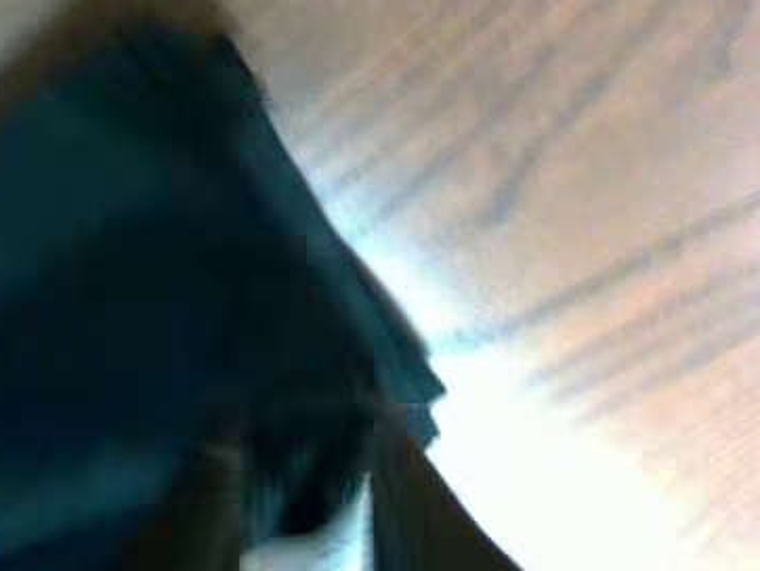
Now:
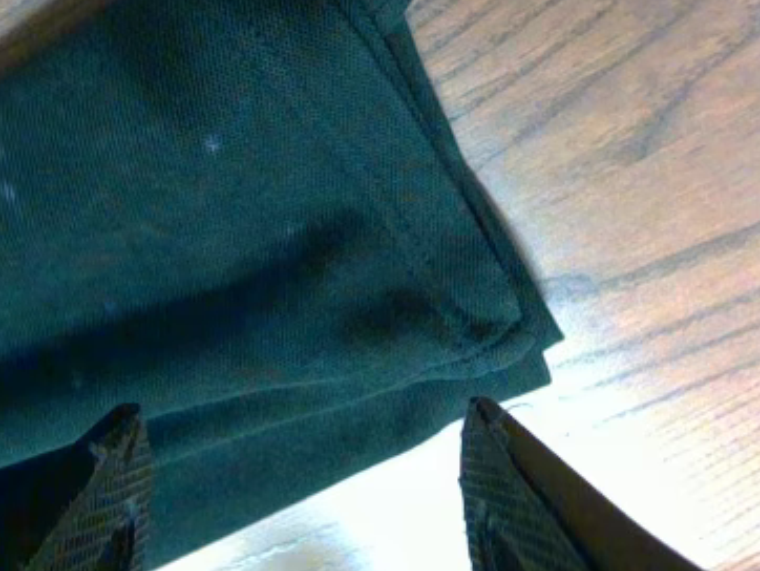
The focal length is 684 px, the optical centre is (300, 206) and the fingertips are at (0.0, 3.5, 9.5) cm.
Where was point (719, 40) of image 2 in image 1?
[551, 114]
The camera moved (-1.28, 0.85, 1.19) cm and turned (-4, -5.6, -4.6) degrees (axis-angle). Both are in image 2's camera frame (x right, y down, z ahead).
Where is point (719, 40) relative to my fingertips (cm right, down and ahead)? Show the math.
Match in image 1: (551, 114)
Lens distortion: small
Without the rotation = (551, 114) rotated by (4, 5.6, 4.6) degrees = (642, 84)
Shift in x = 642 - 719 = -77 px
Pixels from centre = 642 - 300 = 342 px
Depth = (focal length * move right - pixels from centre * move ahead) / shift = (684 * (-1.28) - 342 * 1.19) / (-77) = (-875.52 - 406.98) / (-77) = -1282.5 / (-77) = 16.7 cm
Right of the camera: about 10.4 cm
Down from the camera: about -4.1 cm
From the fingertips = (right, down, depth) - fingertips = (10.4, -4.1, 16.7) - (0.0, 3.5, 9.5) = (10.4, -7.6, 7.2) cm
Is that point where the fingertips would close? no
